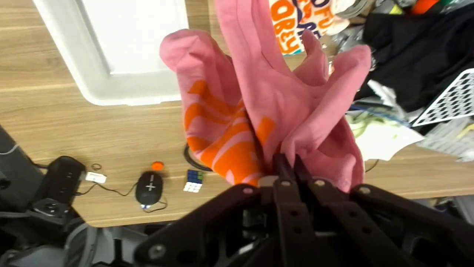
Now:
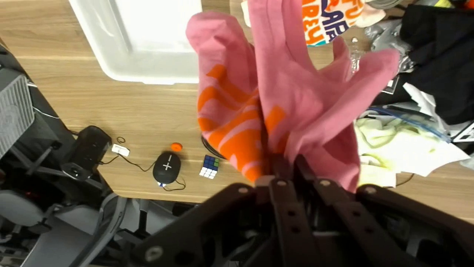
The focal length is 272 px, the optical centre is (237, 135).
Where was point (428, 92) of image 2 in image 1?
[389, 86]
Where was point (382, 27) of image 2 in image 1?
[346, 33]
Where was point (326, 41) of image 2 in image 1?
[302, 50]
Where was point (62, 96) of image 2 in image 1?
[27, 129]
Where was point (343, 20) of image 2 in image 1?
[317, 30]
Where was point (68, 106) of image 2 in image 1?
[35, 138]
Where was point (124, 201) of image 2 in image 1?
[95, 233]
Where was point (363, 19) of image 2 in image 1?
[332, 28]
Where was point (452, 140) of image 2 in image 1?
[411, 125]
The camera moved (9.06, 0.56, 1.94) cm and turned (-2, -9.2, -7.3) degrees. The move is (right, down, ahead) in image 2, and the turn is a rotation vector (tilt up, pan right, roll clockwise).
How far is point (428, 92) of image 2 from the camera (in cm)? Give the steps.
Match in image 1: (389, 86)
Lens distortion: small
Corrected for the turn = (389, 86) rotated by (2, 9.2, 7.3) degrees = (460, 95)
Parallax in x = 460 - 428 = 32 px
Pixels from centre = 460 - 237 = 223 px
Depth = (focal length · move right - pixels from centre · move ahead) / parallax = (272 · 9.06 - 223 · 1.94) / 32 = (2464.32 - 432.62) / 32 = 2031.7 / 32 = 63.5 cm
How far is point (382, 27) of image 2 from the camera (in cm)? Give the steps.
Match in image 1: (346, 33)
Lens distortion: small
Corrected for the turn = (346, 33) rotated by (2, 9.2, 7.3) degrees = (417, 32)
Parallax in x = 417 - 382 = 35 px
Pixels from centre = 417 - 237 = 180 px
Depth = (focal length · move right - pixels from centre · move ahead) / parallax = (272 · 9.06 - 180 · 1.94) / 35 = (2464.32 - 349.2) / 35 = 2115.12 / 35 = 60.4 cm
